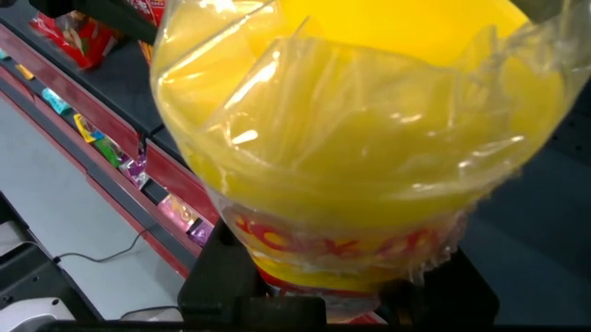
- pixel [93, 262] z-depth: 117.1 centimetres
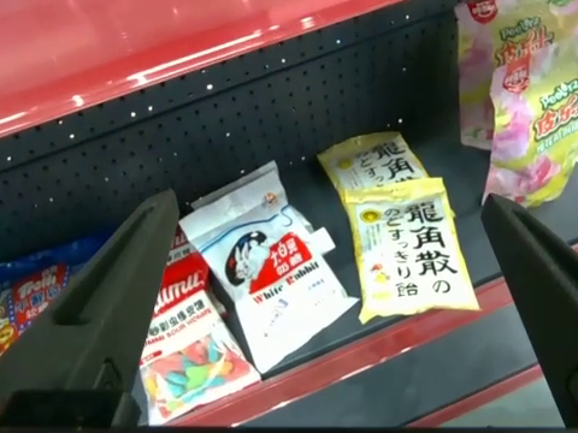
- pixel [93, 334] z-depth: 7.9 centimetres
